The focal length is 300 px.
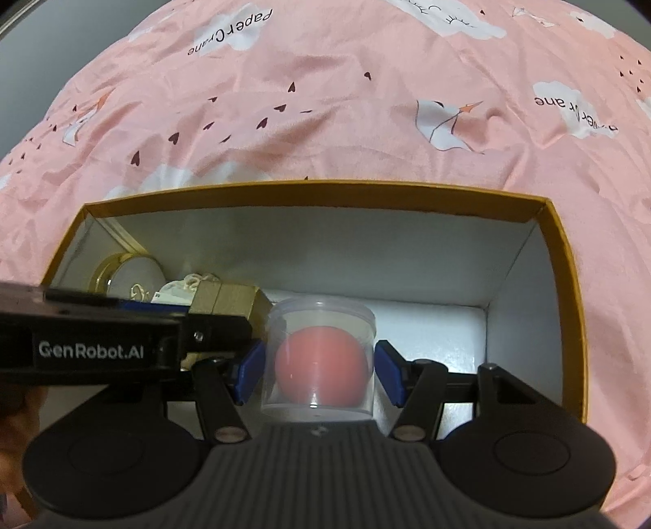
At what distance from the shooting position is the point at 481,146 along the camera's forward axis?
225 millimetres

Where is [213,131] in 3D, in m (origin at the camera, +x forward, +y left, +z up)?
(0.271, 0.108, 0.144)

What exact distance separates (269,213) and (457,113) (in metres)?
0.196

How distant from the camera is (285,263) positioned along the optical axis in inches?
7.77

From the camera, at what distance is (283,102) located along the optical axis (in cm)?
27.0

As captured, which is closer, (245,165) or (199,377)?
(199,377)

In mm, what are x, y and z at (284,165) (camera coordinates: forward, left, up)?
(233, 29, 87)

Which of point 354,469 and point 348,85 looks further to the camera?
point 348,85

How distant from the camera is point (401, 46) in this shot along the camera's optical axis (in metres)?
0.294

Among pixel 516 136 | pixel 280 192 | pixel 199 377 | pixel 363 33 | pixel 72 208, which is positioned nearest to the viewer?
pixel 199 377

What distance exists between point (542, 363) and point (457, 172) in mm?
143

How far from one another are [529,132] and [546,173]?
13.3cm

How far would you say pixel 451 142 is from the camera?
214mm

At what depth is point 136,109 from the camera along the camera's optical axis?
1.025 ft

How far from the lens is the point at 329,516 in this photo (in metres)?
0.034

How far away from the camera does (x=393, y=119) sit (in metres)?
0.210

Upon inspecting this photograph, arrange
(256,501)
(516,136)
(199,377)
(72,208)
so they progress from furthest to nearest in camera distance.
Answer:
(72,208) > (516,136) > (199,377) > (256,501)

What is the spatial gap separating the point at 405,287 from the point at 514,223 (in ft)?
0.288

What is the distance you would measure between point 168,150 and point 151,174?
1.11 inches

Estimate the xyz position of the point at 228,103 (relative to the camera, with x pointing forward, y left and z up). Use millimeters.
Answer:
(289, 101, 188)

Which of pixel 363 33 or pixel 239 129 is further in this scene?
pixel 363 33

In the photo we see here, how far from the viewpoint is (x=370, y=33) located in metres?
0.298

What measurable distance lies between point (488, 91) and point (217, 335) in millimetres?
362
